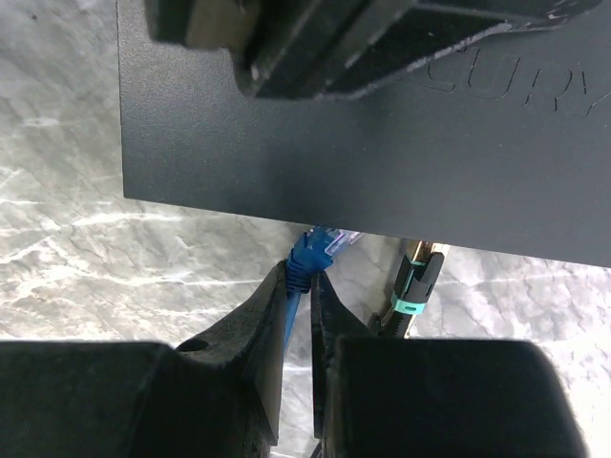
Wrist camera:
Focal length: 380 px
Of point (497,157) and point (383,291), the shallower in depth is point (497,157).
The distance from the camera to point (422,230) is 12.5cm.
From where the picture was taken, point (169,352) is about 3.4cm away.
